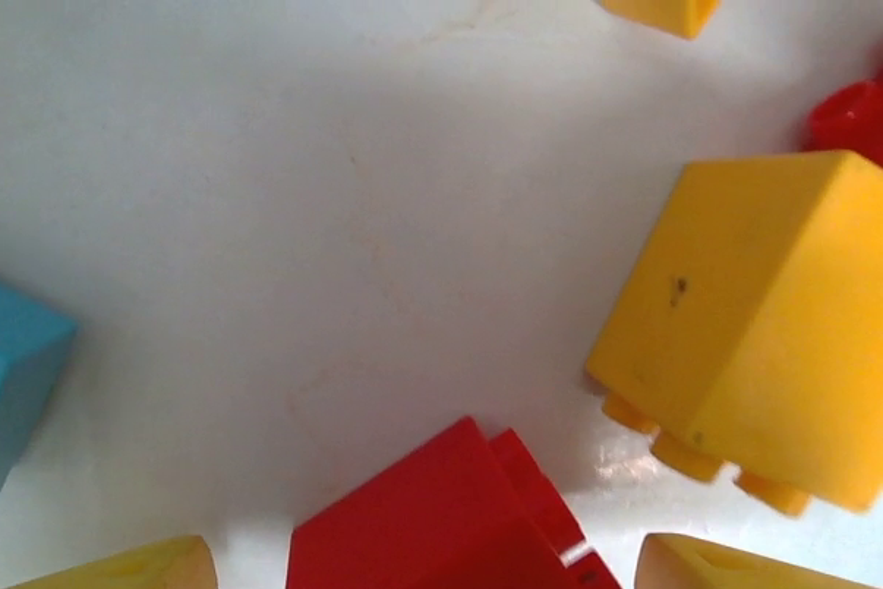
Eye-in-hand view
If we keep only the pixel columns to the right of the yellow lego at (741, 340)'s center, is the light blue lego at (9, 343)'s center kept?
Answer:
No
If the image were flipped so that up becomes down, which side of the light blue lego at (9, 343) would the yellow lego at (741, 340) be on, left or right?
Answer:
Right
